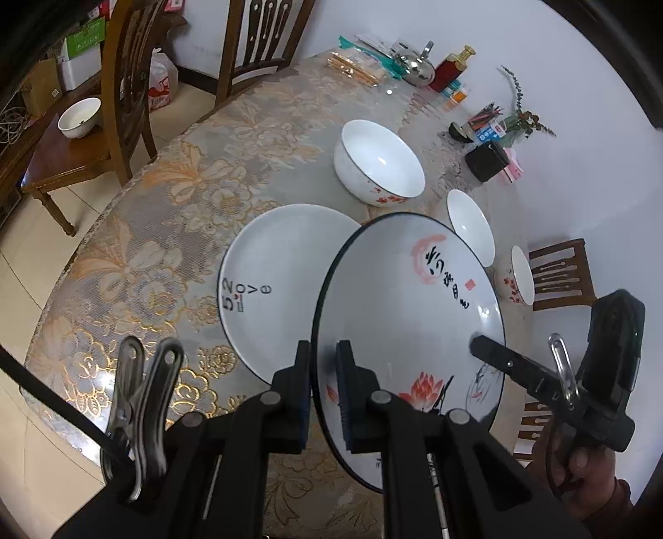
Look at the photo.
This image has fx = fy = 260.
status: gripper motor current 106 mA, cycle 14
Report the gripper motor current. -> The gripper motor current is 106 mA.
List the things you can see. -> There are plates, bowls, wooden chairs, a table, a red bottle with a gold top, a black cup-like container, a sprig of greenery, a plastic bag, boxes, a hand and black gripper parts with metal clips.
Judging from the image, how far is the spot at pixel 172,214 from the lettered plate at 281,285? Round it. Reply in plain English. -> Approximately 0.13 meters.
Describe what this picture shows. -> A black gripper holds a decorated white plate upright above a covered dining table, with another plate, some bowls and assorted small items on the table and wooden chairs around it.
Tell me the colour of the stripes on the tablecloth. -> No stripes; it has a floral pattern.
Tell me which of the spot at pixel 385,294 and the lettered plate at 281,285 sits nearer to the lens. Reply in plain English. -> That would be the spot at pixel 385,294.
